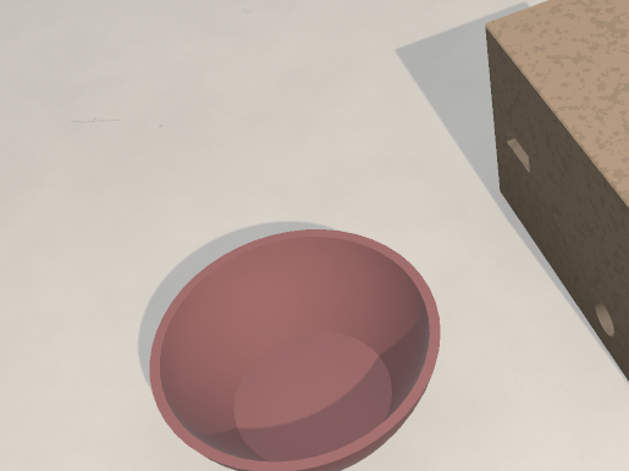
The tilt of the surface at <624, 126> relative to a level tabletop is 0 deg.
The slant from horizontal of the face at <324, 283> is 62 deg.
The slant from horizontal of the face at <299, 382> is 0 deg.
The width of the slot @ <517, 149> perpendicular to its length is 7 millimetres.
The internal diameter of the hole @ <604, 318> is 12 millimetres.
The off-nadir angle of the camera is 43 deg.
